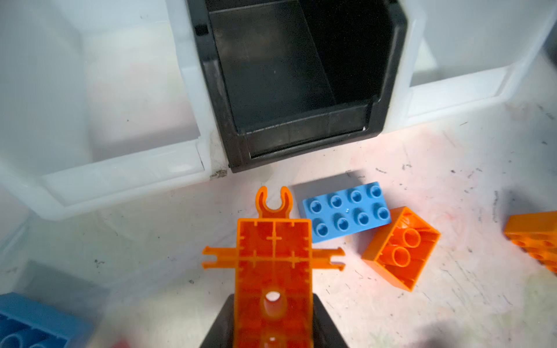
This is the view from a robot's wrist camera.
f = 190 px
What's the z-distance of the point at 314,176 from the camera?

171 mm

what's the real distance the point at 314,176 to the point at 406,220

77 mm

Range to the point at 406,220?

151 mm

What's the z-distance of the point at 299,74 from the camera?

188 mm

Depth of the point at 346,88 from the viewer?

165 mm

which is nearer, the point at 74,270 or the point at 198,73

the point at 198,73

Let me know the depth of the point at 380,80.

129 mm

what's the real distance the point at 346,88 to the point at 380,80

39 mm

